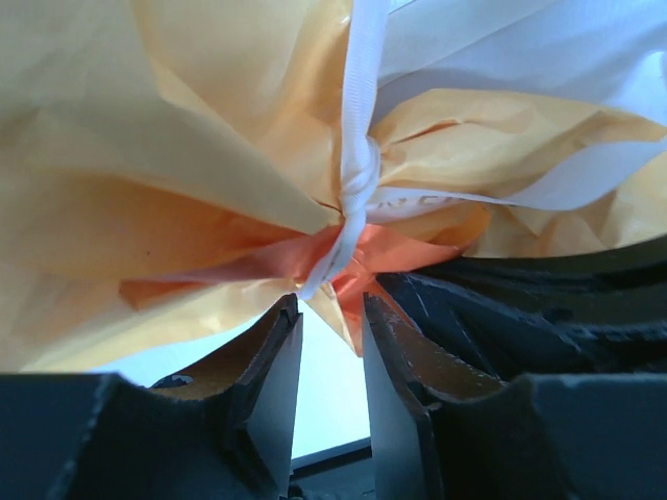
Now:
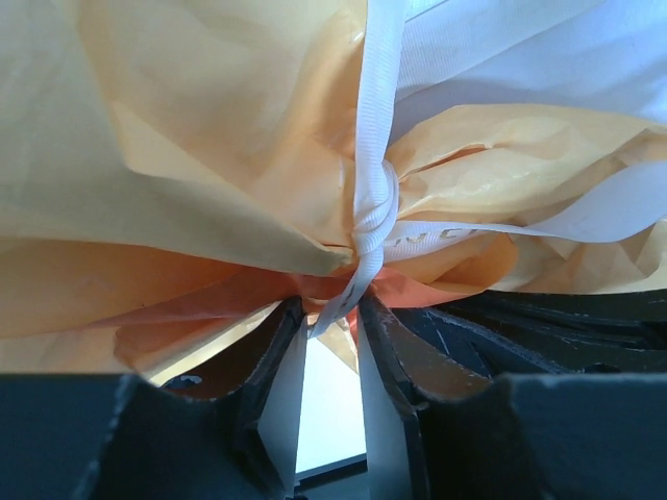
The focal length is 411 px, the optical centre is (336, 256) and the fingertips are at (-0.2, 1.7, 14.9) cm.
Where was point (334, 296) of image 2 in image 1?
[322, 256]
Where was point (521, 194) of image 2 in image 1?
[489, 164]
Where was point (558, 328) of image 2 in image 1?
[521, 283]
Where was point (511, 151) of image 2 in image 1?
[479, 126]
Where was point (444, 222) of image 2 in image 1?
[421, 189]
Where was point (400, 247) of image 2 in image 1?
[382, 211]
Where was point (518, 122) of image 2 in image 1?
[486, 102]
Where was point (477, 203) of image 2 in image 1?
[450, 172]
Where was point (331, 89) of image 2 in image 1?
[322, 67]
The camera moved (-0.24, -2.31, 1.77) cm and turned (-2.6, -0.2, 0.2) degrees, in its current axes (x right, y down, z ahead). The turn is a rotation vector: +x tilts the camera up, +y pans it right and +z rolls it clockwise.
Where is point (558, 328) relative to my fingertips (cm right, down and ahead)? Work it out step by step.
Match in image 1: (521, 283)
Lens distortion: small
Without the rotation = (521, 283) rotated by (2.6, 0.2, -0.2) degrees = (522, 264)
Parallax in y = 264 - 328 = -64 px
Pixels from centre = 264 - 256 = 8 px
Depth = (focal length · move down - pixels from centre · move ahead) / parallax = (411 · (-2.31) - 8 · 1.77) / (-64) = (-949.41 - 14.16) / (-64) = -963.57 / (-64) = 15.1 cm
Right of the camera = (x - centre x) · depth / focal length = (558 - 336) · 15.1 / 411 = 8.2 cm
Down from the camera = (y - centre y) · depth / focal length = (328 - 256) · 15.1 / 411 = 2.6 cm
Offset = (right, down, depth) - fingertips = (8.2, 2.6, 15.1) - (-0.2, 1.7, 14.9) = (8.4, 0.9, 0.2) cm
Would the fingertips close on that exact spot? no
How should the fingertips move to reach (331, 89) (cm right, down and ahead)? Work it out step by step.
Match in image 1: (322, 67)
Lens distortion: small
Without the rotation = (322, 67) rotated by (2.6, 0.2, -0.2) degrees = (322, 44)
Parallax in y = 44 - 89 = -45 px
Pixels from centre = 44 - 256 = -212 px
Depth = (focal length · move down - pixels from centre · move ahead) / parallax = (411 · (-2.31) - (-212) · 1.77) / (-45) = (-949.41 - (-375.24)) / (-45) = -574.17 / (-45) = 12.8 cm
Right of the camera = (x - centre x) · depth / focal length = (331 - 336) · 12.8 / 411 = -0.2 cm
Down from the camera = (y - centre y) · depth / focal length = (89 - 256) · 12.8 / 411 = -5.2 cm
Offset = (right, down, depth) - fingertips = (-0.2, -5.2, 12.8) - (-0.2, 1.7, 14.9) = (0.0, -6.9, -2.1) cm
Would the fingertips close on that exact spot? no
